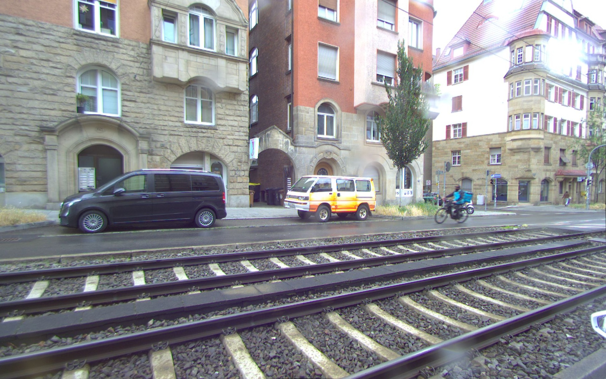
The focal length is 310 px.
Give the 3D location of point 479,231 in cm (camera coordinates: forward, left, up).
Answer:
(1125, -632, -137)

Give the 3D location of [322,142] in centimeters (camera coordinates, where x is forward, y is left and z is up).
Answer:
(1875, -103, 283)

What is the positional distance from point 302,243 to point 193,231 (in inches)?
164

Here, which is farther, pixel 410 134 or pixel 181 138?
pixel 410 134

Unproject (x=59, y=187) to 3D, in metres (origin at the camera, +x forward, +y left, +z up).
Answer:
(12.36, 9.78, 0.17)

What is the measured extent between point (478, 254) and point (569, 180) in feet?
135

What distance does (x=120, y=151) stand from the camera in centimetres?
1346

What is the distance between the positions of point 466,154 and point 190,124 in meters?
33.3

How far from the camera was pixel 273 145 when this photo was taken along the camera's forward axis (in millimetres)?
17076

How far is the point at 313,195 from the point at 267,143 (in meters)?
5.29

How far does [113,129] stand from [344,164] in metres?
12.4

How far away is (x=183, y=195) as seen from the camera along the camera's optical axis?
10.2 metres

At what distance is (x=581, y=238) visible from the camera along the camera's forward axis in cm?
976

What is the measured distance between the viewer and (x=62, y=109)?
12264 mm

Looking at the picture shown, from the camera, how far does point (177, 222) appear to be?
11225mm

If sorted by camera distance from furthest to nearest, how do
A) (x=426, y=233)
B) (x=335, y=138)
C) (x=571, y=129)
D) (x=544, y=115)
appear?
(x=571, y=129)
(x=544, y=115)
(x=335, y=138)
(x=426, y=233)

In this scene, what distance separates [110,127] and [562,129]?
145 ft

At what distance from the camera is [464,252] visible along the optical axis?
707 cm

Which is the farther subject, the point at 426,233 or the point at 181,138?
the point at 181,138

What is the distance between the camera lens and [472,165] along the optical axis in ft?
120

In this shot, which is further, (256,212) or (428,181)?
(428,181)

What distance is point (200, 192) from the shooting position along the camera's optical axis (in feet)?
34.5

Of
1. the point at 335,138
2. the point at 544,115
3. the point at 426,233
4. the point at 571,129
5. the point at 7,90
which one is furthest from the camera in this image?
the point at 571,129
